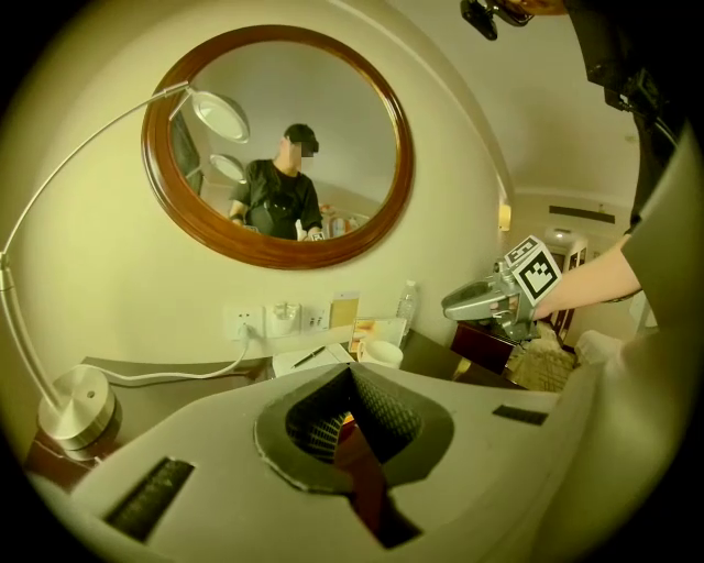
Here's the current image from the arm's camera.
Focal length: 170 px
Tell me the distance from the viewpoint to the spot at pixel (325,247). 16.4 in
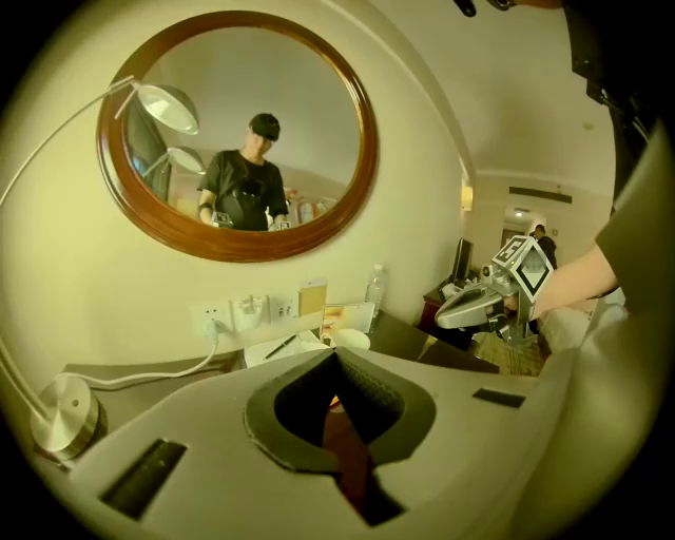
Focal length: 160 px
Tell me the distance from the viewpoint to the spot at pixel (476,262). 101.7 in
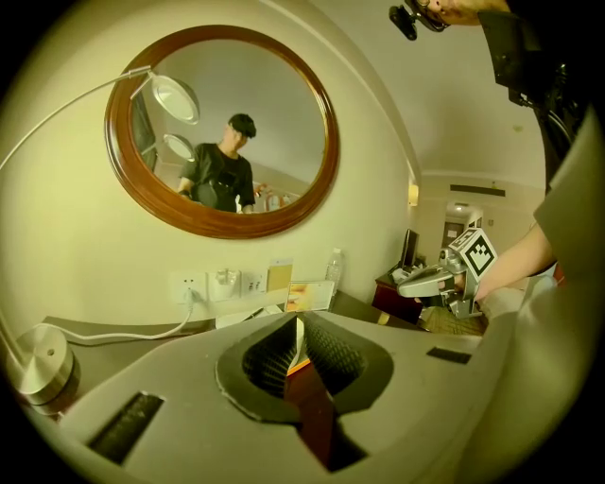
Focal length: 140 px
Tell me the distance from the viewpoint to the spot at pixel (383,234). 45.4 in
